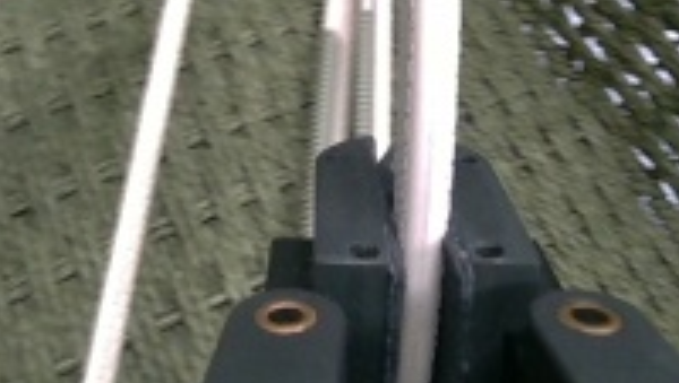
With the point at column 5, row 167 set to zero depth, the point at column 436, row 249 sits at -117 mm.
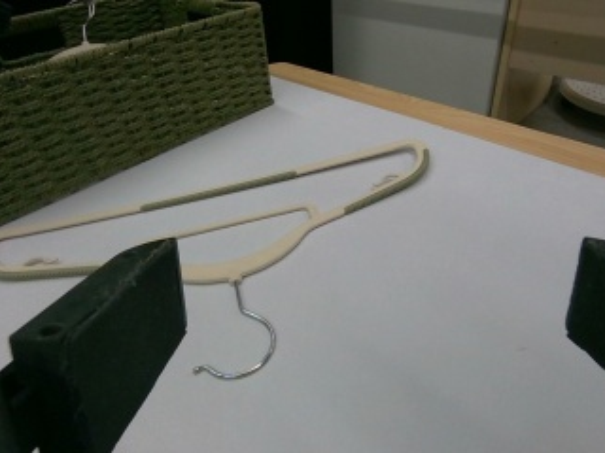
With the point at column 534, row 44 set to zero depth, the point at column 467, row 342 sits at -1015 mm.
